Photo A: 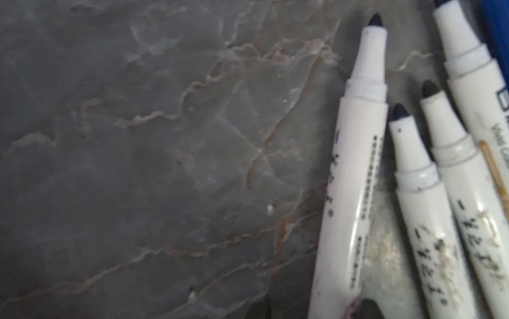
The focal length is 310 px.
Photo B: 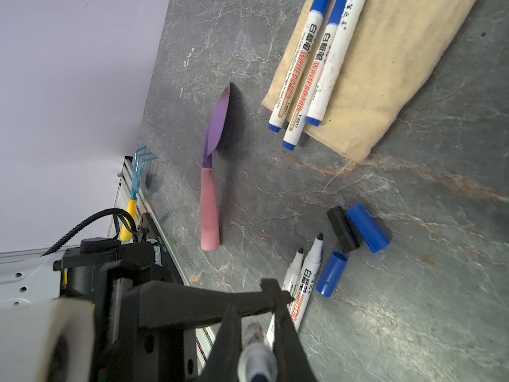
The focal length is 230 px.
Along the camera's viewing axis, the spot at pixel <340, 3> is 181 millimeters out.
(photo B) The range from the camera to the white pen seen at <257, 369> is 63 millimeters.
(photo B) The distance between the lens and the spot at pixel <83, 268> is 317 millimeters.
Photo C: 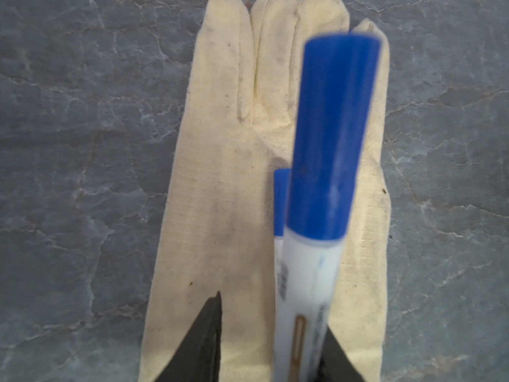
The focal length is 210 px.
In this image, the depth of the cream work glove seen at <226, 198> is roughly 120 millimeters.
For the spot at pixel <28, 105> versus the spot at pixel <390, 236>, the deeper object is the spot at pixel <390, 236>.
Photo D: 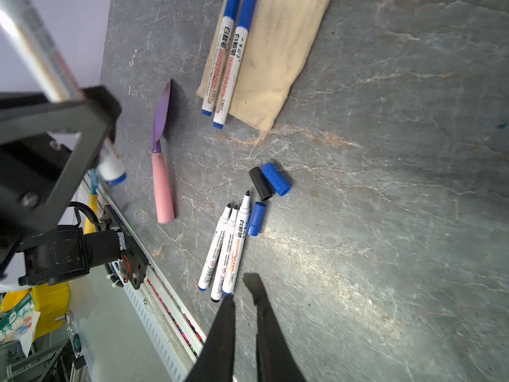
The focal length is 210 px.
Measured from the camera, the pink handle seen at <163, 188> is 318 millimeters away.
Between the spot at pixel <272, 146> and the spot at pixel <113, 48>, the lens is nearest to the spot at pixel <272, 146>.
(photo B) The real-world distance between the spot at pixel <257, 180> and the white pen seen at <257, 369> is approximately 210 millimeters.
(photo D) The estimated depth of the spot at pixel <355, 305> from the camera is 192 millimeters.
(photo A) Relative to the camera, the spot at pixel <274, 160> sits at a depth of 97 millimeters.
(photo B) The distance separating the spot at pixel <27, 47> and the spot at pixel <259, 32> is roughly 461 millimeters.
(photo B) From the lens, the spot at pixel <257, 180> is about 265 millimeters away.
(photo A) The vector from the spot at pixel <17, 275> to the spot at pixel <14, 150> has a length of 33 millimeters.
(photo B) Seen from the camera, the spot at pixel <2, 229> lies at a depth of 563 millimeters.
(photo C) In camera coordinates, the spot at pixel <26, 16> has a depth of 116 millimeters.
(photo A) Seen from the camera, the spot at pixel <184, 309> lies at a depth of 103 millimeters.
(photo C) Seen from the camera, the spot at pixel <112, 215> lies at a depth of 114 millimeters.
